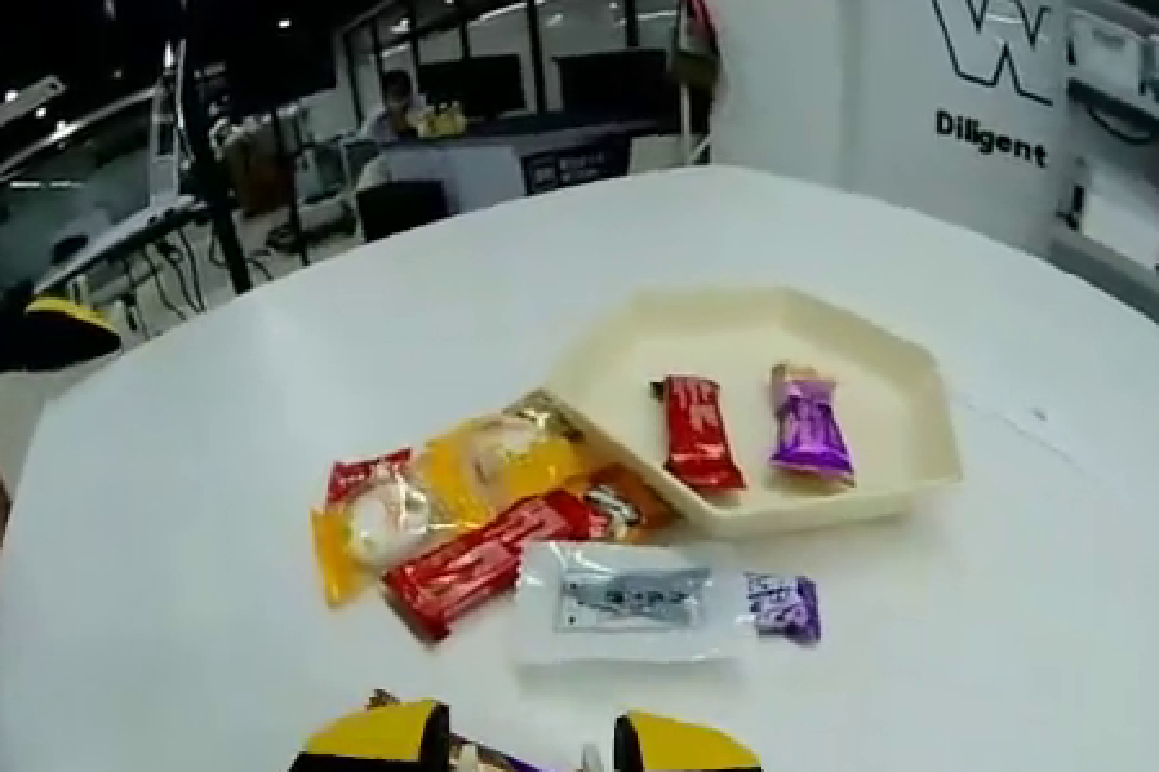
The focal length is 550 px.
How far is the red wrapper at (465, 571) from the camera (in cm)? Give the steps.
True span ≈ 8.1 cm
Edges: (402, 614), (576, 497)
Apparent span = sqrt((576 - 402)^2 + (614 - 497)^2) = 210 px
Depth = focal length * true span / apparent span = 550 * 8.1 / 210 = 21.2 cm
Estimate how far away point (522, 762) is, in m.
0.144
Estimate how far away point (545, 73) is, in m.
3.460
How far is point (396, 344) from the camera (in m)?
0.387
